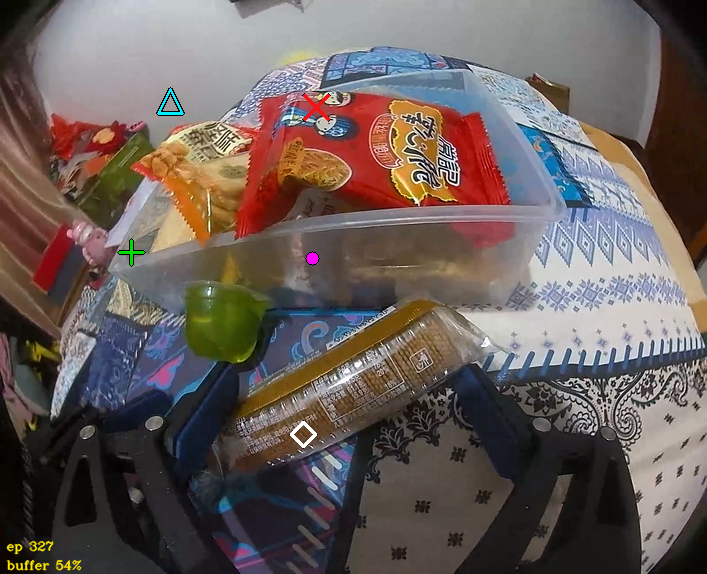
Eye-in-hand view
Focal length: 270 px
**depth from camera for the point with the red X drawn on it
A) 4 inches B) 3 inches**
A) 4 inches

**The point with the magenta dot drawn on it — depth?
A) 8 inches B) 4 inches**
B) 4 inches

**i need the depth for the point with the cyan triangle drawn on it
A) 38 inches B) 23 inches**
A) 38 inches

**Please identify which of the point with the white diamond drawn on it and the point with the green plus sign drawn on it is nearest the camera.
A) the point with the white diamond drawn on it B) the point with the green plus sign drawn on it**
A) the point with the white diamond drawn on it

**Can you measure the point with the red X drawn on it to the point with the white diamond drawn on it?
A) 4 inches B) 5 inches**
B) 5 inches

